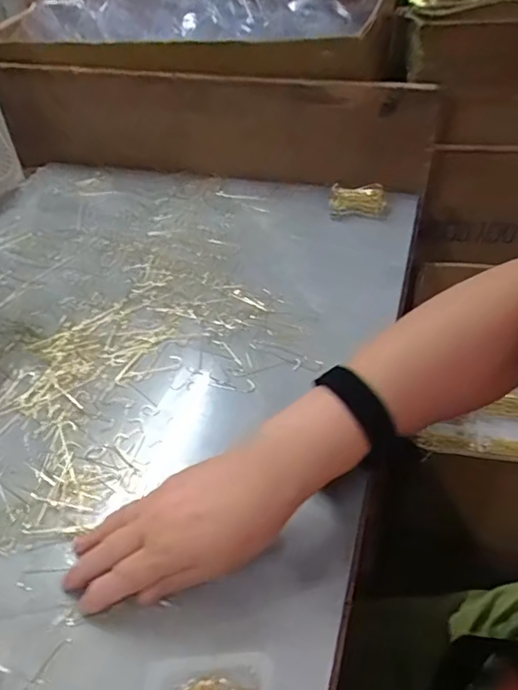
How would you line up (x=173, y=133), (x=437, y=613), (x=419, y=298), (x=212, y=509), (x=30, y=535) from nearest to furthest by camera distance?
(x=212, y=509) → (x=30, y=535) → (x=437, y=613) → (x=419, y=298) → (x=173, y=133)

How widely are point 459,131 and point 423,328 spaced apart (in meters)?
0.532

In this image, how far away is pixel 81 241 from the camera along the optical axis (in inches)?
28.90

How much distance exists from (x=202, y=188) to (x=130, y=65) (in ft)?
0.772

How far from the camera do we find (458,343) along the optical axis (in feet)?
1.161

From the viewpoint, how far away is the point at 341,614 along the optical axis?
1.201ft

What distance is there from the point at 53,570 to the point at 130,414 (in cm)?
14.9

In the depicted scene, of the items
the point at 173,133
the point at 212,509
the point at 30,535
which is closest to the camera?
the point at 212,509

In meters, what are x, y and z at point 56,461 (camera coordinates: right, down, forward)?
(-0.169, 0.097, 0.456)

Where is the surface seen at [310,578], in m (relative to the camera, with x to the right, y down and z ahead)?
(0.036, 0.161, 0.378)

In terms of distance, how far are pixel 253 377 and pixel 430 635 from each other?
1.059ft

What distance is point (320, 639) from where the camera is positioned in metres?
0.356

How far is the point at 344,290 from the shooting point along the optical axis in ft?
2.063

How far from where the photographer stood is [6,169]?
0.893 metres

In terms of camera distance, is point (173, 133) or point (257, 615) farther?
point (173, 133)

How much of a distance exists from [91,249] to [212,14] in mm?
458

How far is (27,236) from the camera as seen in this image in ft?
2.490

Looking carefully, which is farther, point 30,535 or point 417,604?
point 417,604

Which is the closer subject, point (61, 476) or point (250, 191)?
point (61, 476)

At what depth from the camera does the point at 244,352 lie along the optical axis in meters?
0.549

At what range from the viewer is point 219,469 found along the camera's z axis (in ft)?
1.160

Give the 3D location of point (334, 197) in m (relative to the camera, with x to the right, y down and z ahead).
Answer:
(0.105, -0.206, 0.764)

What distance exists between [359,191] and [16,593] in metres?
0.621
